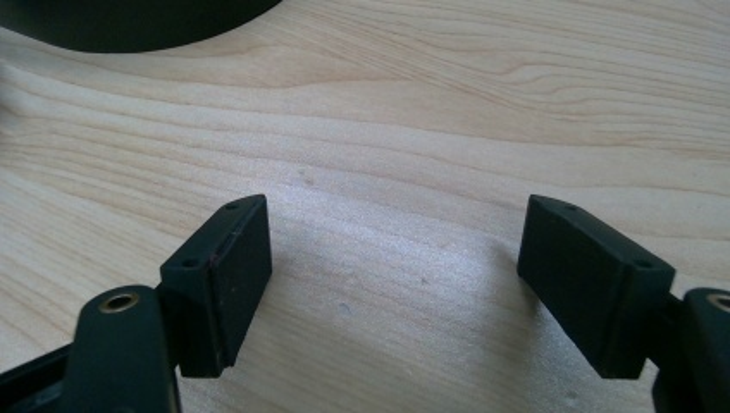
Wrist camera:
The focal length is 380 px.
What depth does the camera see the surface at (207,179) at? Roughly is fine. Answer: I'd say 12 cm.
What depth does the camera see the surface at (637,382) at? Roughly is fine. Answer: I'd say 8 cm.
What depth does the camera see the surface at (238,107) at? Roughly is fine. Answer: I'd say 13 cm.
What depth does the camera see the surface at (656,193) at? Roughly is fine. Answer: I'd say 12 cm.
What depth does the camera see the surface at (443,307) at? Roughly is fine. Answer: I'd say 10 cm.
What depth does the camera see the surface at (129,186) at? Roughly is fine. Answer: I'd say 12 cm.
